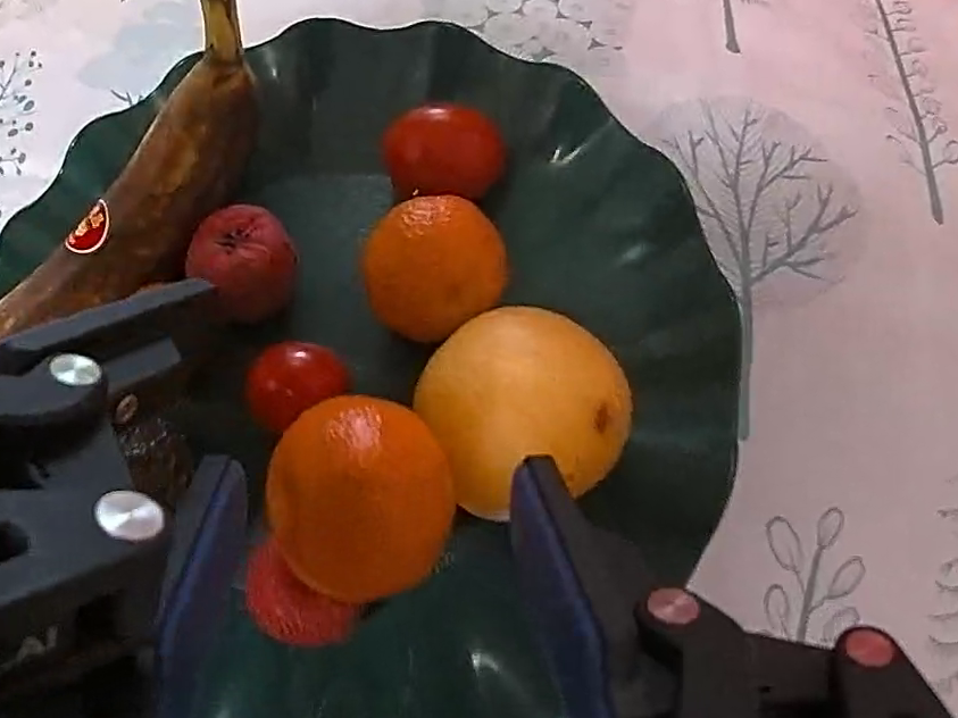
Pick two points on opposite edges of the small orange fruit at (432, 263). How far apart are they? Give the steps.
Actual size ~ 3.9 cm
Edges: (369, 305), (492, 225)
Size in pixels = sqrt((492 - 369)**2 + (305 - 225)**2) = 147 px
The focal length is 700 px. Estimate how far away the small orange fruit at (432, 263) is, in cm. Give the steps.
Distance = focal length * actual size / size in pixels = 700 * 3.9 / 147 = 18.6 cm
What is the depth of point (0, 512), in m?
0.061
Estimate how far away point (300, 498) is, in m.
0.141
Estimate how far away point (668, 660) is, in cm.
6.9
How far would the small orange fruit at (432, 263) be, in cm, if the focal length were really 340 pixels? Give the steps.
Distance = focal length * actual size / size in pixels = 340 * 3.9 / 147 = 9.0 cm
